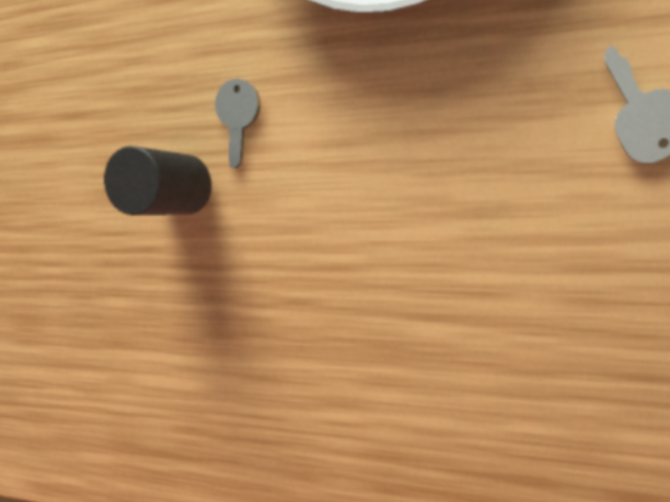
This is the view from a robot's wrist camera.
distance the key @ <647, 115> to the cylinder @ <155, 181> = 210 millimetres
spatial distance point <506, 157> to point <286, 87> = 112 millimetres
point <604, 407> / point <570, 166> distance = 105 millimetres
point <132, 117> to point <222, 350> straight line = 135 millimetres
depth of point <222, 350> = 314 millimetres
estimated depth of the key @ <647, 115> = 233 millimetres
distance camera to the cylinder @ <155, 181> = 269 millimetres
